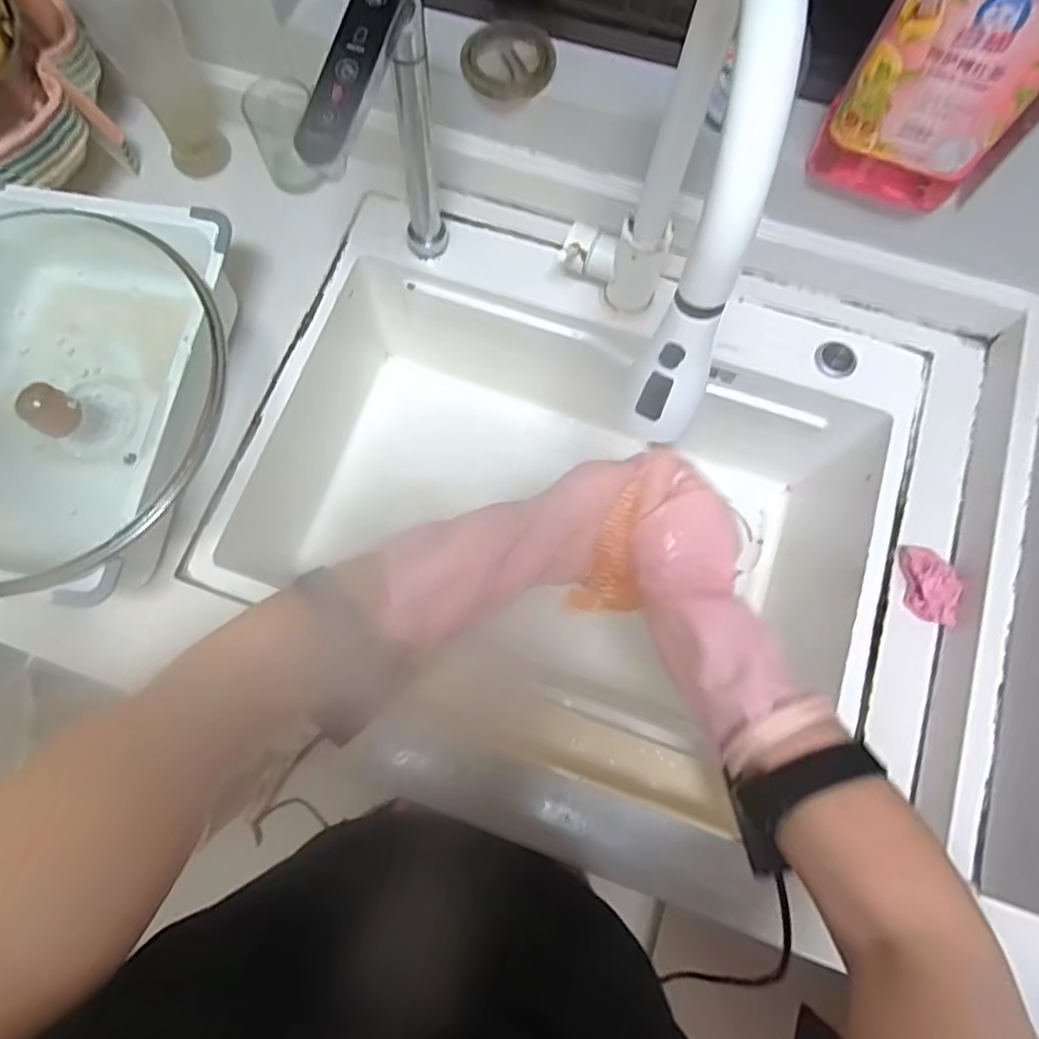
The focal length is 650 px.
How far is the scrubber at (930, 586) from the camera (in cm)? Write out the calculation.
Edges: (929, 548), (929, 623)
Physical size: about 6.4 cm
Size in the image = 623 - 548 = 75 px
Distance from the camera = focal length * physical size / size in the image = 650 * 6.4 / 75 = 55.5 cm
